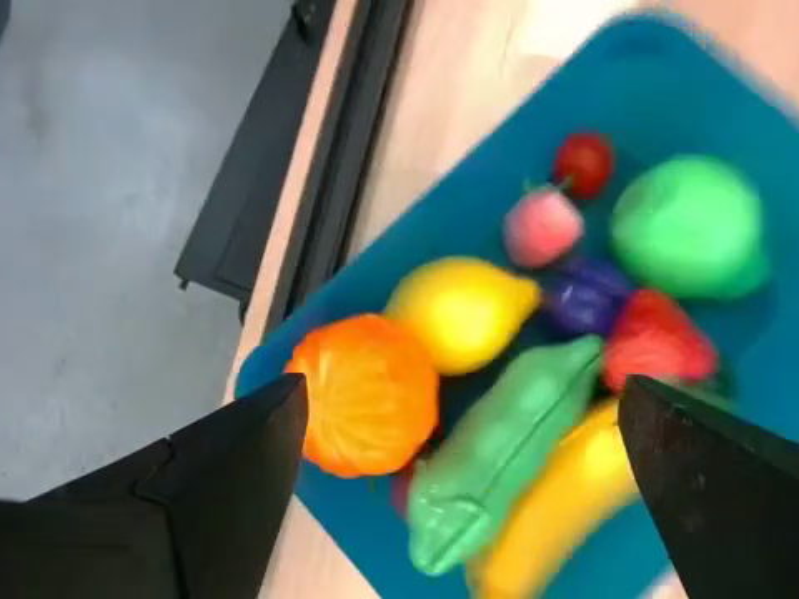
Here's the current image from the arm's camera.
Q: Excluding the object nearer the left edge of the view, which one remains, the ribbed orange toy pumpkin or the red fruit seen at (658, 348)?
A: The red fruit
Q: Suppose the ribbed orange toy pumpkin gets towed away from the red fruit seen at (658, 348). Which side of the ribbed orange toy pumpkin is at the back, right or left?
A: Right
